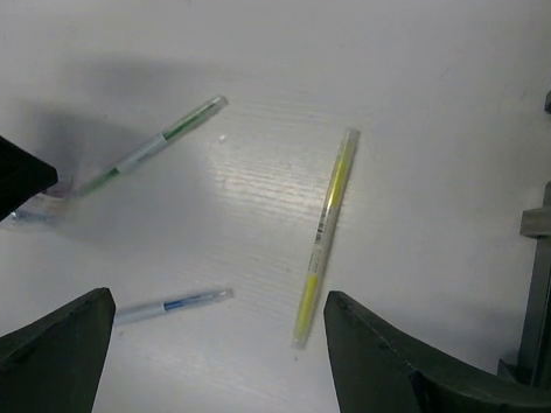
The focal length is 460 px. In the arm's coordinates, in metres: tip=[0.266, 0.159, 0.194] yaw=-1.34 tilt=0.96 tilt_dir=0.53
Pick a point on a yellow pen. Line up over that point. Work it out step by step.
Yellow pen: pixel (327, 233)
Going straight down, the gripper lands at: (328, 275)
Error right in the image ≈ -0.001 m
Error up in the image ≈ 0.028 m
Image right, in the arm's axes = (cos(yaw), sin(yaw)) = (cos(-1.34), sin(-1.34)) = (0.229, -0.973)
Image up, in the arm's axes = (-sin(yaw), cos(yaw)) = (0.973, 0.229)
Move = error right * image right + error up * image up = -0.001 * (0.229, -0.973) + 0.028 * (0.973, 0.229) = (0.027, 0.007) m
New position = tip + move = (0.266, 0.159) + (0.027, 0.007) = (0.293, 0.166) m
Length of the move = sqrt(0.027^2 + 0.007^2) = 0.028 m
Lined up already (within 0.02 m)? 0.028 >= 0.02, so no
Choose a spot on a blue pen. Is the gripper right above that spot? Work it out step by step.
Blue pen: pixel (172, 306)
Going straight down, the gripper lands at: (328, 275)
Error right in the image ≈ -0.120 m
Error up in the image ≈ -0.026 m
Image right, in the arm's axes = (cos(yaw), sin(yaw)) = (cos(-1.34), sin(-1.34)) = (0.229, -0.973)
Image up, in the arm's axes = (-sin(yaw), cos(yaw)) = (0.973, 0.229)
Move = error right * image right + error up * image up = -0.120 * (0.229, -0.973) + (-0.026) * (0.973, 0.229) = (-0.053, 0.111) m
New position = tip + move = (0.266, 0.159) + (-0.053, 0.111) = (0.213, 0.270) m
Length of the move = sqrt((-0.053)^2 + 0.111^2) = 0.123 m
Lined up (within 0.02 m)? 0.123 >= 0.02, so no
